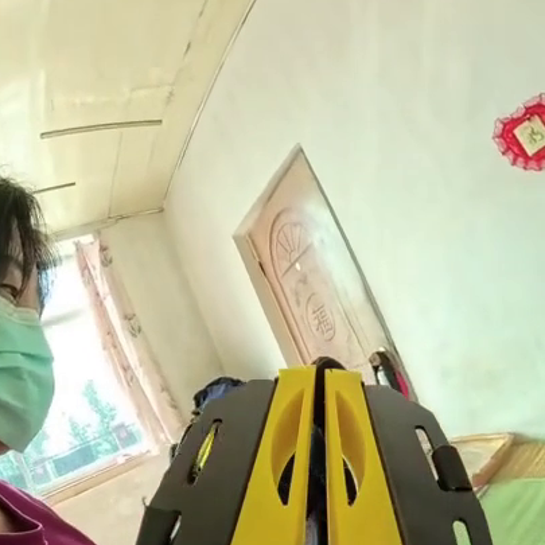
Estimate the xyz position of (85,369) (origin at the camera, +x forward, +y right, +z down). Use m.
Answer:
(3.397, -1.865, 0.850)

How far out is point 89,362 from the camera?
3.435 meters

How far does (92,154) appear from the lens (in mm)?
2843

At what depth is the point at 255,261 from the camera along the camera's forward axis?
285.6cm

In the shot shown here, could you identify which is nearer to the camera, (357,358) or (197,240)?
(357,358)

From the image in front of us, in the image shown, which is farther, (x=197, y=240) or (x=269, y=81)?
(x=197, y=240)

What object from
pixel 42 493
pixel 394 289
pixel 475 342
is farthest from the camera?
pixel 42 493

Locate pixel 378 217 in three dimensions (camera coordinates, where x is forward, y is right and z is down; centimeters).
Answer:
(171.0, 48.0, -26.8)

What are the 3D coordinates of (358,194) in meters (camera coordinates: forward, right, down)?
(1.786, 0.401, -0.384)

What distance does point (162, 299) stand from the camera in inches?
146.80

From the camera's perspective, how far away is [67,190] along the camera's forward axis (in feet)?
10.130

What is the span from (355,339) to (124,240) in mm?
2754

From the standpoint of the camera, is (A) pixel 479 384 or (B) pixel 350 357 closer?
(A) pixel 479 384

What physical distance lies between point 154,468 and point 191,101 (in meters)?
3.192

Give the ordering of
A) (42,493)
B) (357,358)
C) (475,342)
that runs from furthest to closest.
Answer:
(42,493), (357,358), (475,342)

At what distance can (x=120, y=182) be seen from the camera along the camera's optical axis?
333.7cm

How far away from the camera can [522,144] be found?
3.578 feet

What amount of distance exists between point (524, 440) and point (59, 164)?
3.492 metres

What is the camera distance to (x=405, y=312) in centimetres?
167.5

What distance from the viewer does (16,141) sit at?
2343mm

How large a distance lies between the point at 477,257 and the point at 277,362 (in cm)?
181.5

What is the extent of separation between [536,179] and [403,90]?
65.5 cm

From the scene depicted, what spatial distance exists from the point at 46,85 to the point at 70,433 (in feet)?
9.704
